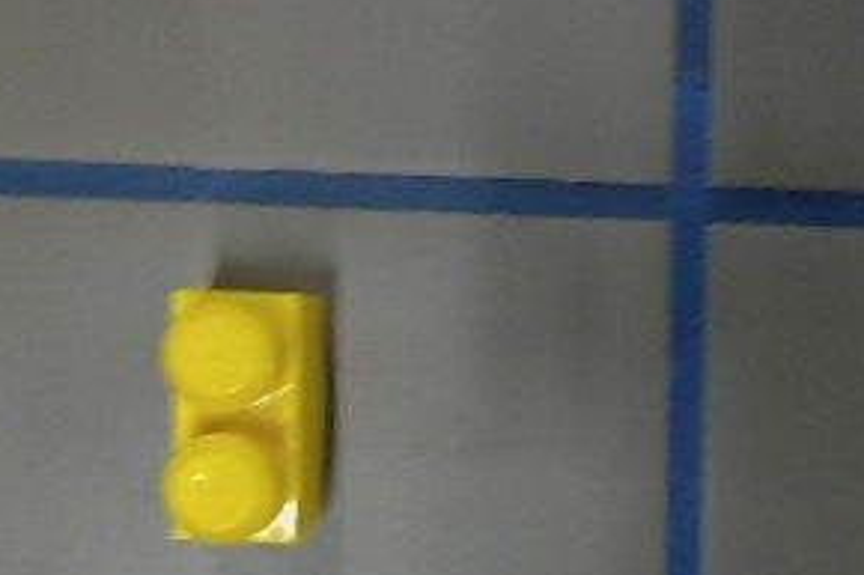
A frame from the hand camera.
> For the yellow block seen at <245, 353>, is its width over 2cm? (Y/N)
Y
